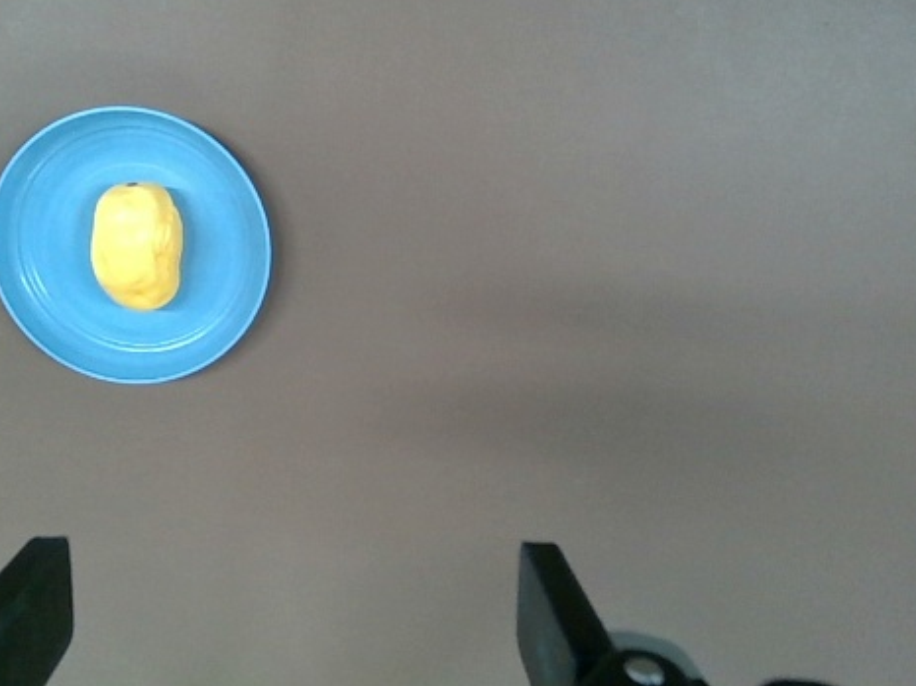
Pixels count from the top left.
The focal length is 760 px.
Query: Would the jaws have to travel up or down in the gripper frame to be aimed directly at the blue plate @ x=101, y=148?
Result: up
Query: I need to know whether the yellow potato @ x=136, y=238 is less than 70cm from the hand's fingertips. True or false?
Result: true
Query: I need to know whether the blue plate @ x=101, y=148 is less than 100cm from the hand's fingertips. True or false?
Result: true
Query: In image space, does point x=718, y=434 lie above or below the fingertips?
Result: above
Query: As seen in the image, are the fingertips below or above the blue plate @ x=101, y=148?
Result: below
